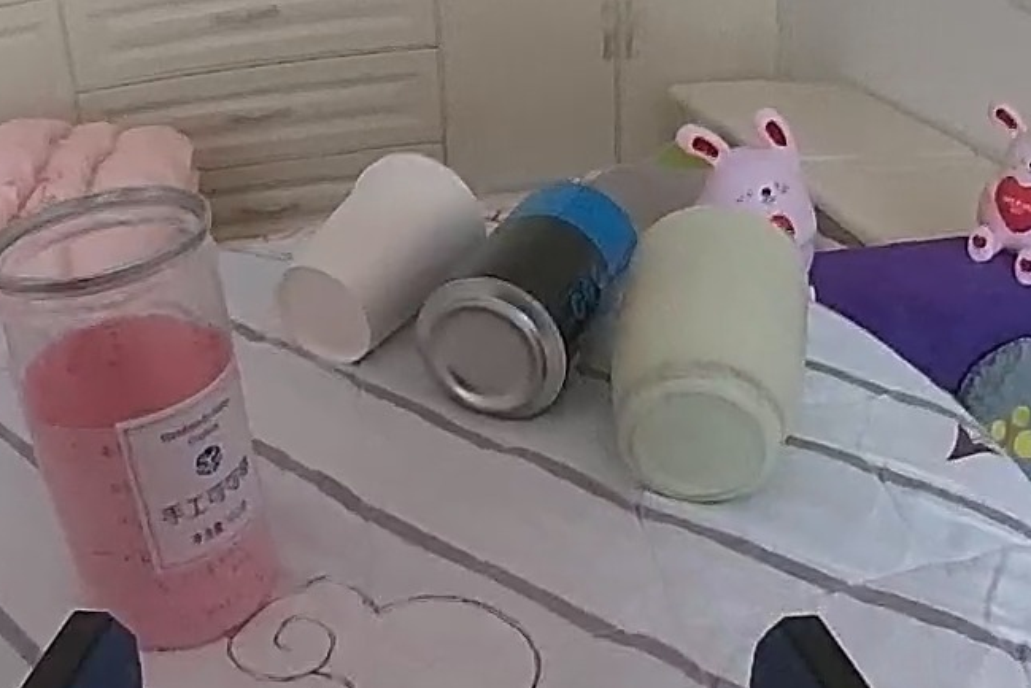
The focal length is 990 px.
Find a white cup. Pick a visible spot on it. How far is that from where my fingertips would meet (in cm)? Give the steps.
Where the fingertips would meet: pixel (451, 648), depth ≈ 12.9 cm
White cup: pixel (410, 223), depth ≈ 45.2 cm
Ahead = object depth - fingertip depth = 45.2 - 12.9 = 32.3 cm
Right of the fingertips ≈ -1.6 cm
Down from the fingertips ≈ -10.8 cm
Total distance = sqrt(ahead^2 + right^2 + down^2) = sqrt(32.3^2 + (-1.6)^2 + (-10.8)^2) = 34.1 cm
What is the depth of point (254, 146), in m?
2.056
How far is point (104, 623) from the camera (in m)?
0.109
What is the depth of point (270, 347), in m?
0.462
